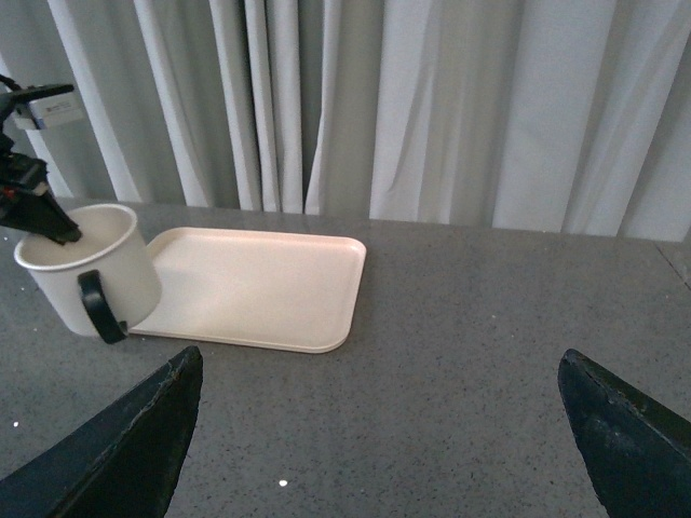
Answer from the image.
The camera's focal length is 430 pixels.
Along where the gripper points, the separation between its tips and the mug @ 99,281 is 23.8 cm.
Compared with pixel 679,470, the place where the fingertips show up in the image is higher.
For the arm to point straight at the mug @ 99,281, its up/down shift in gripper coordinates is 12.9 cm down.
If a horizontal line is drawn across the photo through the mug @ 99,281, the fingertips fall below it.
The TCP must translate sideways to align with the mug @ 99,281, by 22.3 cm left.
